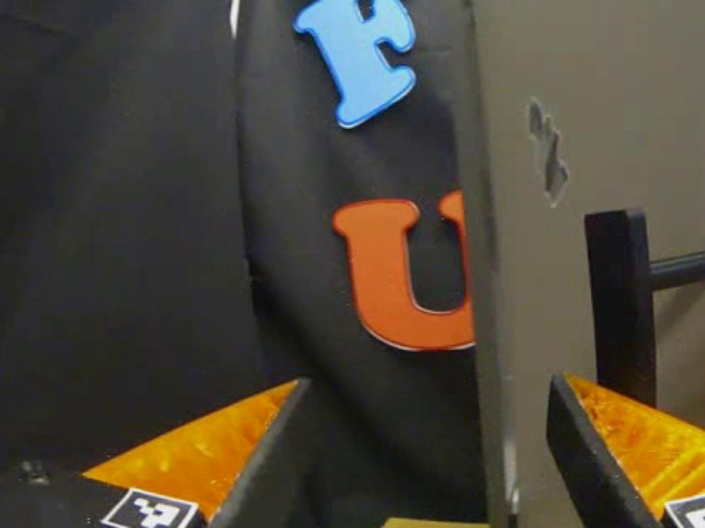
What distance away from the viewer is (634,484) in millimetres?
85

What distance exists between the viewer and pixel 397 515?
1.091m

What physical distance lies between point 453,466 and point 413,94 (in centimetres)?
86.3

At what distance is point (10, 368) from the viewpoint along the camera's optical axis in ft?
2.079

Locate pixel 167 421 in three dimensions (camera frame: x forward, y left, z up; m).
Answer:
(0.865, 0.328, -0.329)

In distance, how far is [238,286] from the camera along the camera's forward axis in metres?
1.052

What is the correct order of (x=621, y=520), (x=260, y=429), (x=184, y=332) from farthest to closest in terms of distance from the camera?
(x=184, y=332)
(x=260, y=429)
(x=621, y=520)

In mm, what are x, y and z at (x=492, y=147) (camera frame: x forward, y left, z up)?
(363, -101, 94)

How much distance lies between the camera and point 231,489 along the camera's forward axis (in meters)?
0.096

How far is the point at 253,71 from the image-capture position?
106.2 cm

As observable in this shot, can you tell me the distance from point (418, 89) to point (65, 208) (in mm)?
683

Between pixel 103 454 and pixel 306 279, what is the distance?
563 mm

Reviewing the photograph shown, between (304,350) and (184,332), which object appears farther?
(304,350)

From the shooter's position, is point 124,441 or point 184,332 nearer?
point 124,441

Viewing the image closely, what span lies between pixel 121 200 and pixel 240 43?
518 mm

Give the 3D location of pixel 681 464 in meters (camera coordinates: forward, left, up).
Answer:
(0.088, -0.064, -0.052)

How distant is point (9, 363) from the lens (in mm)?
632

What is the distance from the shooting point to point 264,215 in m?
1.087

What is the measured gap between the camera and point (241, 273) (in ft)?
3.479

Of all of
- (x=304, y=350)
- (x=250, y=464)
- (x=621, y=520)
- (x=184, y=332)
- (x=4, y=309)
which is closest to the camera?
(x=621, y=520)

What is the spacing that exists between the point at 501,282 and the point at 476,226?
5.1 centimetres

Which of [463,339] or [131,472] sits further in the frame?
[463,339]

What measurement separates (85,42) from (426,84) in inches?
25.15
